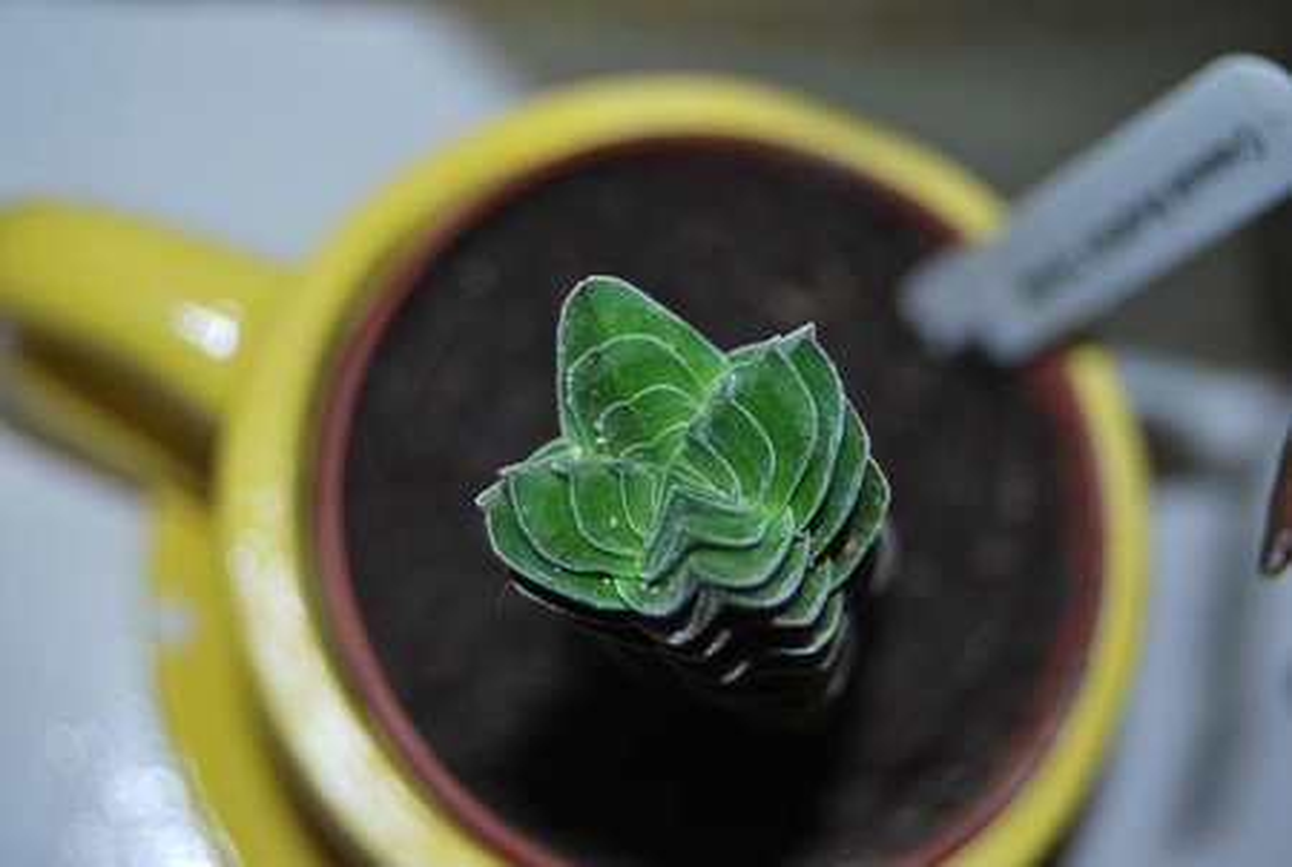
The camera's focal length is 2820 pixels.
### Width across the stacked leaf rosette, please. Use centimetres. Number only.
3.7

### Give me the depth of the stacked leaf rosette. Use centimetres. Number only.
22.0

